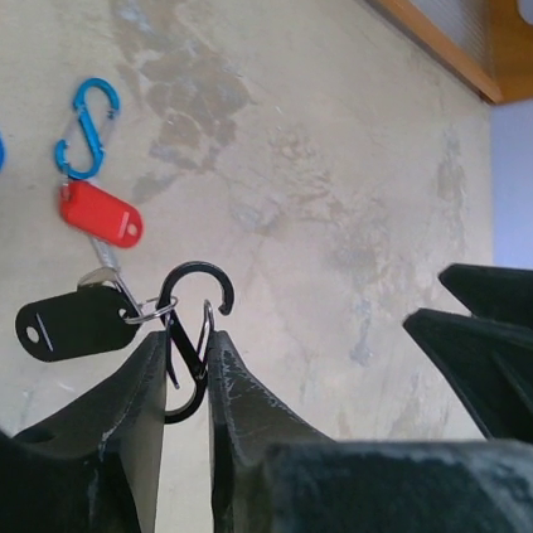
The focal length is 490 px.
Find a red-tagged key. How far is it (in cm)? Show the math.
Pixel: (90, 209)
Edges: (90, 233), (110, 196)
Size in the image = sqrt((110 - 90)**2 + (233 - 196)**2) = 42 px
Actual size ~ 2.1 cm
Depth = focal length * actual size / size in the image = 490 * 2.1 / 42 = 24.5 cm
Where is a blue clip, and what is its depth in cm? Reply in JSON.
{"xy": [92, 83], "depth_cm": 23.1}
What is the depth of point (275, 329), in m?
0.331
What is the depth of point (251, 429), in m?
0.076
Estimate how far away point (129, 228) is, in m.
0.247
